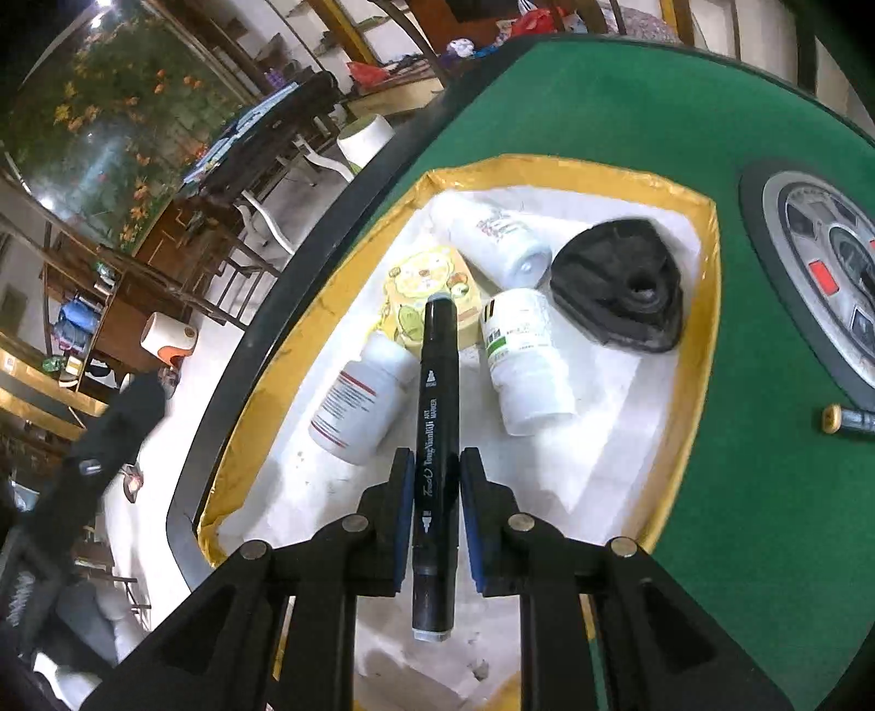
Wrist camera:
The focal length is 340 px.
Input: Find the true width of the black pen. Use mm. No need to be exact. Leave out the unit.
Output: 15
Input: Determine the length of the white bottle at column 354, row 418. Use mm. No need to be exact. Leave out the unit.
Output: 60
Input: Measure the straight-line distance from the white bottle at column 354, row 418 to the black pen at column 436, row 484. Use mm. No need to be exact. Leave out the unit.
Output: 56
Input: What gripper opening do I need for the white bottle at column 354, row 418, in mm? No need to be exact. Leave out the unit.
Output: 33
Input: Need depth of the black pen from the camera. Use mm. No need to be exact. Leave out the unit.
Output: 109
